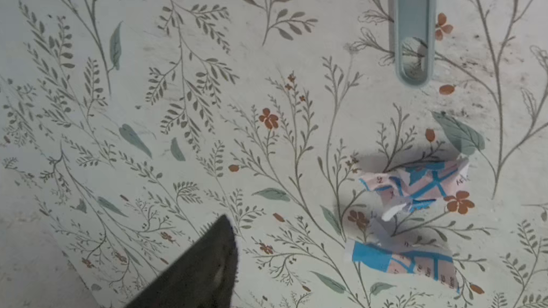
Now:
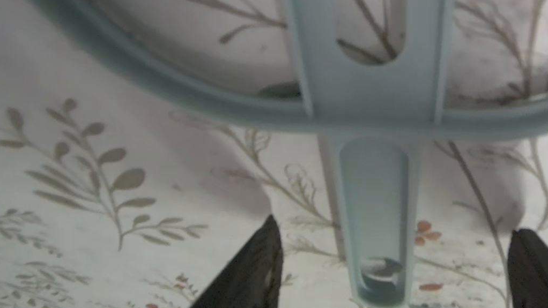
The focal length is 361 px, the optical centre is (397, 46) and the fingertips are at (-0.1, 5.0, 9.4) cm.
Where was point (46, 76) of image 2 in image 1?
out of view
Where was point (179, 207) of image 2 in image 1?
[305, 1]
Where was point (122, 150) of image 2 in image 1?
out of view
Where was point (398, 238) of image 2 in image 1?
[425, 21]
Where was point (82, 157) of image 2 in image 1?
out of view
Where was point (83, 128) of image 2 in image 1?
out of view
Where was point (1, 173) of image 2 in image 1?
out of view
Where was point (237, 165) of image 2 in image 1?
out of view
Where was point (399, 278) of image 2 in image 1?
[425, 64]
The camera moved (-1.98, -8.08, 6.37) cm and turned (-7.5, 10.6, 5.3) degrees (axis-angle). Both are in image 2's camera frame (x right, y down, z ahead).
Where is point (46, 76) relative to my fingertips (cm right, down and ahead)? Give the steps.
Same point in image 1: out of view, so can't triangulate
Estimated depth ≈ 7.6 cm
Right of the camera = (x - centre x) * depth / focal length = (46 - 397) * 7.6 / 361 = -7.4 cm
Down from the camera = (y - centre y) * depth / focal length = (76 - 46) * 7.6 / 361 = 0.6 cm
Offset = (right, down, depth) - fingertips = (-7.4, 0.6, 7.6) - (-0.1, 5.0, 9.4) = (-7.3, -4.4, -1.8) cm
Between the fingers? no
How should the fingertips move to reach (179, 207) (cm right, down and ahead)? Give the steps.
Same point in image 1: (305, 1)
Lens distortion: small
Corrected for the turn = (305, 1) rotated by (7.5, -10.6, -5.3) degrees = (219, -40)
Parallax in y = -40 - 207 = -247 px
Pixels from centre = -40 - 46 = -86 px
Depth = (focal length * move down - pixels from centre * move ahead) / parallax = (361 * (-8.08) - (-86) * 6.37) / (-247) = (-2916.88 - (-547.82)) / (-247) = -2369.06 / (-247) = 9.6 cm
Right of the camera ≈ -5.8 cm
Down from the camera ≈ 4.0 cm
Offset = (right, down, depth) - fingertips = (-5.8, 4.0, 9.6) - (-0.1, 5.0, 9.4) = (-5.7, -1.0, 0.2) cm
Between the fingers? no
